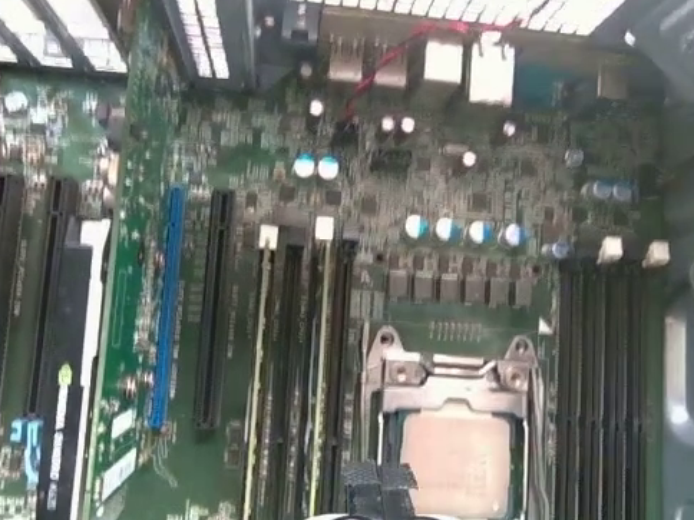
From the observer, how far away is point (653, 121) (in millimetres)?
253

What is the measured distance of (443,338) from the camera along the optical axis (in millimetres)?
229

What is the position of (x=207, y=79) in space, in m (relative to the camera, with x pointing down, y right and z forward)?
(-0.070, -0.054, 0.221)

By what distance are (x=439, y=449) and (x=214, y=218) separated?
0.405ft

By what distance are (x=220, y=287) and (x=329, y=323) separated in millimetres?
44

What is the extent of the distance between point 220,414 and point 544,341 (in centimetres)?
13.3

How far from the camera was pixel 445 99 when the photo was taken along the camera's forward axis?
0.227 meters

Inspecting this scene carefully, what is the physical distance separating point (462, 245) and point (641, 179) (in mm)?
87

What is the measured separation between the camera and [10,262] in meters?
0.211

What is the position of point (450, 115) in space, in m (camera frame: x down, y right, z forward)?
(-0.059, 0.043, 0.234)

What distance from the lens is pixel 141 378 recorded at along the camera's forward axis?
18.5cm

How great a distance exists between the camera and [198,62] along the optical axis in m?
0.207

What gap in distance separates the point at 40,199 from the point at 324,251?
112 millimetres

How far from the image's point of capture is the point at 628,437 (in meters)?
0.232

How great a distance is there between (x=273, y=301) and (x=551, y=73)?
14.6cm

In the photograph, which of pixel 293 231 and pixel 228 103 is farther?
pixel 228 103

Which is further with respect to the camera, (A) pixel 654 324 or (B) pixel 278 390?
(A) pixel 654 324

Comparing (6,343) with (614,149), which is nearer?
(6,343)

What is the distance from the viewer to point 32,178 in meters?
0.218

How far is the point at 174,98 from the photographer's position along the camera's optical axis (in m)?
0.204

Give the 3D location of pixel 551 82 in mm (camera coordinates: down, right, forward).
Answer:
(-75, 86, 240)
